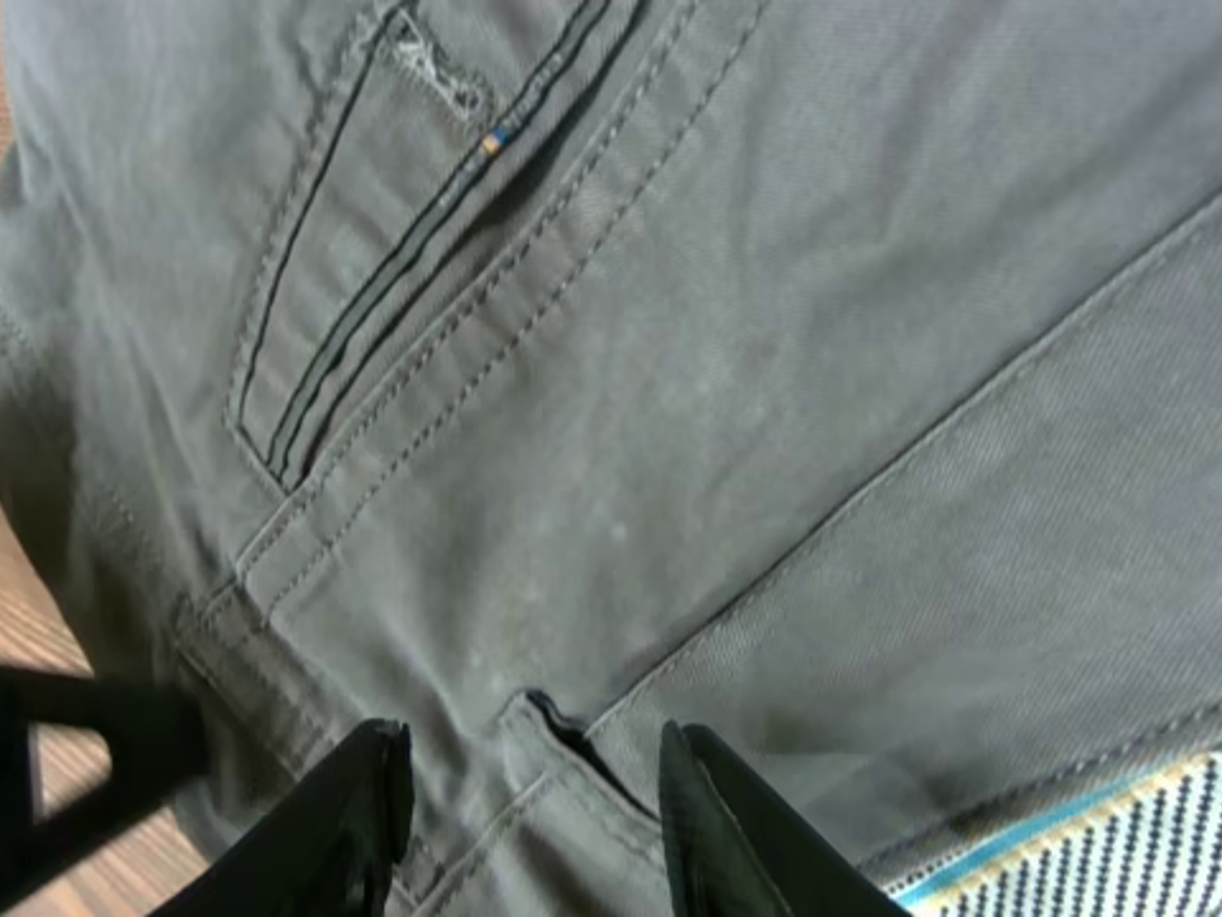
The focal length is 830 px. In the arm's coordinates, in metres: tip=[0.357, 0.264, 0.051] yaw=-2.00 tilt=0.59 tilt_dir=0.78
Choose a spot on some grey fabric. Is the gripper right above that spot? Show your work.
Grey fabric: at (823, 441)
Spot straight below the gripper: (719, 591)
Gap right in the picture: about 0.015 m
Gap up in the picture: about 0.029 m
Picture right, in the arm's axes = (cos(yaw), sin(yaw)) = (cos(-2.00), sin(-2.00)) = (-0.416, -0.909)
Picture up, in the arm's axes = (-sin(yaw), cos(yaw)) = (0.909, -0.416)
Move = gap right * picture right + gap up * picture up = 0.015 * (-0.416, -0.909) + 0.029 * (0.909, -0.416) = (0.020, -0.026) m
Goal = tip + move = (0.357, 0.264) + (0.020, -0.026) = (0.377, 0.238) m
Length of the move = sqrt(0.020^2 + (-0.026)^2) = 0.033 m
Lined up (within 0.02 m)? 0.033 >= 0.02, so no
